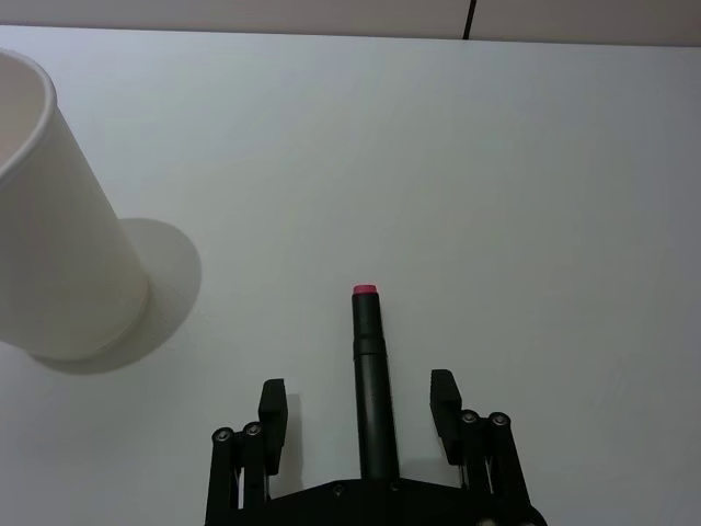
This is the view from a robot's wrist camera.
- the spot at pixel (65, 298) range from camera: 16.9 cm
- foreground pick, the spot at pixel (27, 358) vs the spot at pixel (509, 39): The spot at pixel (27, 358)
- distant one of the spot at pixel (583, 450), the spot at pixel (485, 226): The spot at pixel (485, 226)
